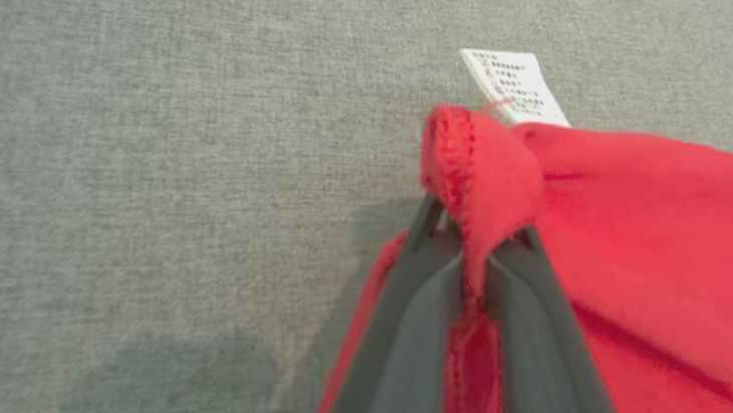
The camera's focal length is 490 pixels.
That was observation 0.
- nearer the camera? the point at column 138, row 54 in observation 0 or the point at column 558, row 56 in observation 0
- The point at column 138, row 54 in observation 0.
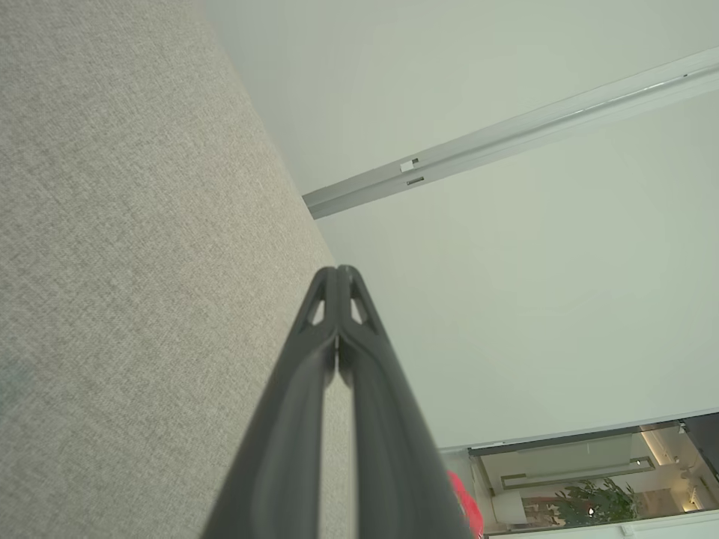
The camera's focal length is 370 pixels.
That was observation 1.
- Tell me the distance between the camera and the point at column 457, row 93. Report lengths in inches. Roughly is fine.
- Around 26 inches.
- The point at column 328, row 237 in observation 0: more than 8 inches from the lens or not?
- No.
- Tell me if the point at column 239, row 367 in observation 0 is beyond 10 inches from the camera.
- No.
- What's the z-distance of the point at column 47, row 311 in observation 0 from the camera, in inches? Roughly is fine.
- Around 5 inches.
